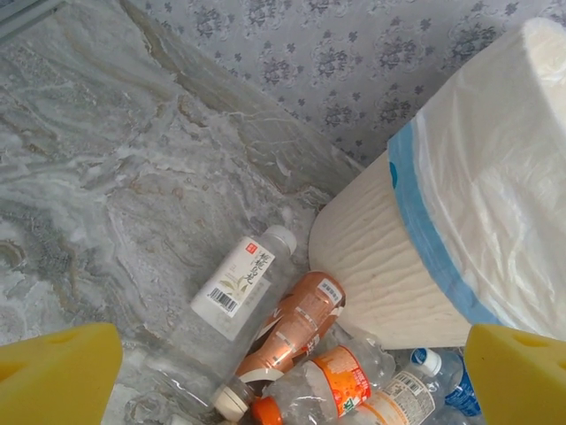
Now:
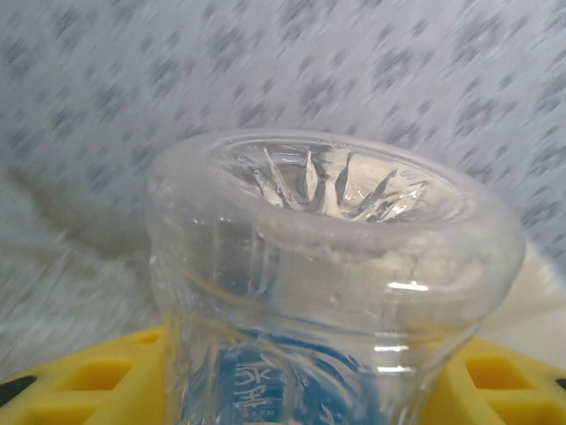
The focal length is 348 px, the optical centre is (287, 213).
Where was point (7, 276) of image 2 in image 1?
[129, 105]
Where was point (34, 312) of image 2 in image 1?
[154, 144]
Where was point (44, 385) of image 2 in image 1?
on the gripper
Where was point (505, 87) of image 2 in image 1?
out of view
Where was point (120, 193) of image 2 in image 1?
[227, 45]
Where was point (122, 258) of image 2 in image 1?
[227, 113]
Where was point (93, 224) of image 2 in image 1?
[200, 72]
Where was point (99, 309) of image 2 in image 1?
[208, 155]
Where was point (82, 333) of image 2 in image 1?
[195, 173]
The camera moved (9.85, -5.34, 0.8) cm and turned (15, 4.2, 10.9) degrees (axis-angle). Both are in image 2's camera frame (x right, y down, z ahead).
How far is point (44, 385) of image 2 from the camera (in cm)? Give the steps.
In image 1: it moves with the camera, so can't triangulate
Estimated depth ≈ 6.1 cm
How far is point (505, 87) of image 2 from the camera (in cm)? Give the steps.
In image 1: out of view, so can't triangulate
Estimated depth ≈ 37.9 cm
